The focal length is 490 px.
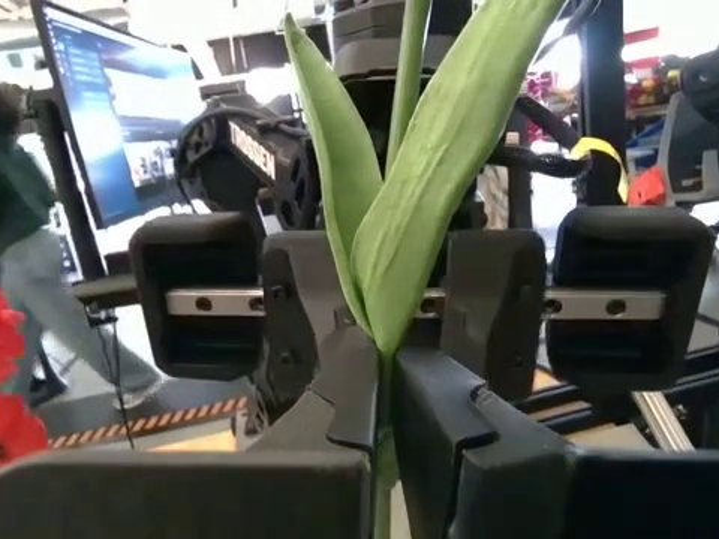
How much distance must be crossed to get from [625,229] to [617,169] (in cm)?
39.7

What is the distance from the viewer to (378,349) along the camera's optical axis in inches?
3.65

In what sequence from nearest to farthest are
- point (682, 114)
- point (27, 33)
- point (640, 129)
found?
1. point (682, 114)
2. point (640, 129)
3. point (27, 33)

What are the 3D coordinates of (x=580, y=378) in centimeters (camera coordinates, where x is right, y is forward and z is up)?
(7.4, 16.5, -3.7)

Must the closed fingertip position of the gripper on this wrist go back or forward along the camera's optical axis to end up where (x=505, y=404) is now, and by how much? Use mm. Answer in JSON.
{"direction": "back", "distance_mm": 40}

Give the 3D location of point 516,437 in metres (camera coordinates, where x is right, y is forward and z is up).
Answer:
(0.020, 0.061, -0.021)

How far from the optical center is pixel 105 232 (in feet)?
3.381

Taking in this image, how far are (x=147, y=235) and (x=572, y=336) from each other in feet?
0.502

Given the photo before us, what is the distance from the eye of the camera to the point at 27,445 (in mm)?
155

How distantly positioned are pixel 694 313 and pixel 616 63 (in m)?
0.411

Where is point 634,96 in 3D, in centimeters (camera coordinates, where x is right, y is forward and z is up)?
(204.7, 369.2, 129.1)

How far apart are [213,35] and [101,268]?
3.794m

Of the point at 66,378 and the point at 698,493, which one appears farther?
the point at 66,378

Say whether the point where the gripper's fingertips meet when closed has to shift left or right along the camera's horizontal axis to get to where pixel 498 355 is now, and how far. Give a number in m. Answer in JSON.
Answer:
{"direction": "right", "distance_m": 0.035}

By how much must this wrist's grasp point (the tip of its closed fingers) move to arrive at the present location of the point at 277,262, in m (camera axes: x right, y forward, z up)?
(-0.030, 0.037, 0.022)

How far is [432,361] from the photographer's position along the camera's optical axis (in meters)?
0.086

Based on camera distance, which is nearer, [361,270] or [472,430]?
[472,430]

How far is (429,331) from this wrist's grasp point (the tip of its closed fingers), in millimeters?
39

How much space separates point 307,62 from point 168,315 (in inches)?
4.44

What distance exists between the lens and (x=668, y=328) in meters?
0.159

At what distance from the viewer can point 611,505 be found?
0.117ft

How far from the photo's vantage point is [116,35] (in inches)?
39.96

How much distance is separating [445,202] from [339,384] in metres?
0.041

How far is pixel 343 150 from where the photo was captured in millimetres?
104

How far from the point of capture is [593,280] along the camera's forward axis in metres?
0.164

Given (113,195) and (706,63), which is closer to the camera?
(706,63)

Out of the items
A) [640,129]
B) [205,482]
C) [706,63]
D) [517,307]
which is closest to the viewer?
[205,482]
